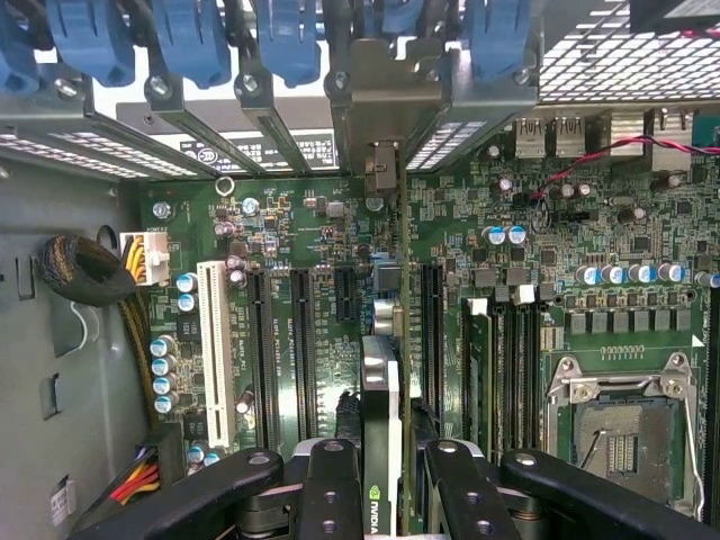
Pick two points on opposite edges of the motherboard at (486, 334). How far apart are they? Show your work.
Actual size ~ 27.2 cm
Endpoints: (154, 333), (708, 336)
Size in pixels = sqrt((708 - 154)**2 + (336 - 333)**2) = 554 px
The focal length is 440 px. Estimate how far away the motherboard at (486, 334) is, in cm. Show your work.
Depth = focal length * actual size / size in pixels = 440 * 27.2 / 554 = 21.6 cm
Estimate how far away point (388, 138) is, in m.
0.139
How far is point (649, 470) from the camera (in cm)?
22.1
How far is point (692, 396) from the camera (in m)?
0.220
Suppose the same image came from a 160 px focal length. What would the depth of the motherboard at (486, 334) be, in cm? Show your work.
Depth = focal length * actual size / size in pixels = 160 * 27.2 / 554 = 7.9 cm
